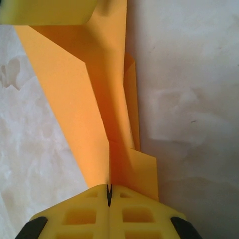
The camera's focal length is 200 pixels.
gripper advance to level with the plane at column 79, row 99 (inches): 1.2
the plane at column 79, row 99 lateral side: left
